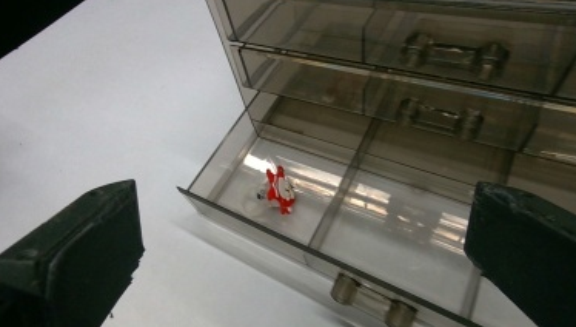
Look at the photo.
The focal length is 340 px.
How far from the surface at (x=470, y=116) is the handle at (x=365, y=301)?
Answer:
distance from the handle at (x=365, y=301) to the surface at (x=470, y=116) is roughly 9.1cm
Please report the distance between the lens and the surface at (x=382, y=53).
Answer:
From where the picture was taken, the surface at (x=382, y=53) is about 14.5cm away.
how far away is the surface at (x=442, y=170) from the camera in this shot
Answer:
In this image, the depth of the surface at (x=442, y=170) is roughly 19.4cm.
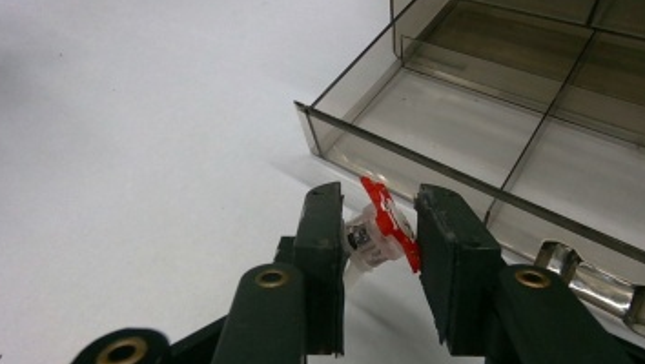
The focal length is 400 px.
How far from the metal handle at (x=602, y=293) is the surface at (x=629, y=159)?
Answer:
distance from the surface at (x=629, y=159) to the metal handle at (x=602, y=293) is roughly 7.0cm
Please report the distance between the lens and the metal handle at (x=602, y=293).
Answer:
From where the picture was taken, the metal handle at (x=602, y=293) is about 10.1cm away.
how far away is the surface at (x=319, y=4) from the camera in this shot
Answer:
In this image, the depth of the surface at (x=319, y=4) is roughly 25.2cm.
